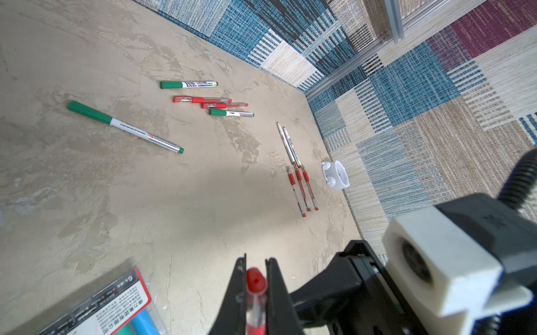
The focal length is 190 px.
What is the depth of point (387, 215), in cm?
72.5
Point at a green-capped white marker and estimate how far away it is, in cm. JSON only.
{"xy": [75, 106], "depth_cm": 22.7}
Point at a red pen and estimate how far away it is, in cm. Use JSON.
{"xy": [179, 98], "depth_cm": 34.4}
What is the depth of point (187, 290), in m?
0.248
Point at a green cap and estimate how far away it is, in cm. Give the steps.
Position in the image: (165, 84)
Endpoints: (160, 85), (182, 85)
Size in pixels = 182 - 160 = 22 px
Actual size: about 3.8 cm
Depth = focal length * actual size / size in pixels = 190 * 3.8 / 22 = 32.8 cm
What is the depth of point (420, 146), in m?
0.659
